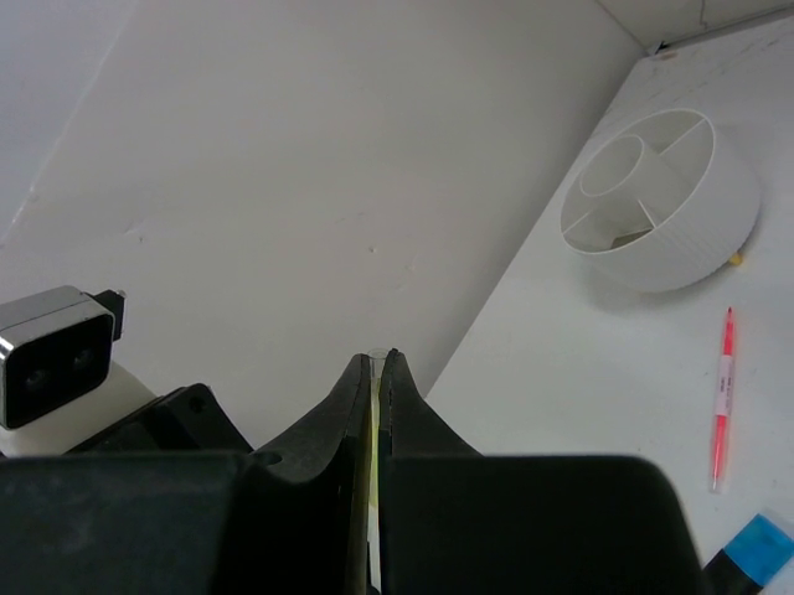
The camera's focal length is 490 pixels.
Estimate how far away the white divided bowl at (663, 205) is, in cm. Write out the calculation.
Real size ≈ 14.1 cm
Opposite edges: (603, 146), (721, 265)
Size in pixels = √((721 − 603)² + (265 − 146)²) = 168 px
Depth = focal length × real size ÷ size in pixels = 490 × 14.1 ÷ 168 = 41.1 cm
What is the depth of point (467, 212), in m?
0.70
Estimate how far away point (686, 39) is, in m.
0.64
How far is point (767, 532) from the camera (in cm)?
29.3
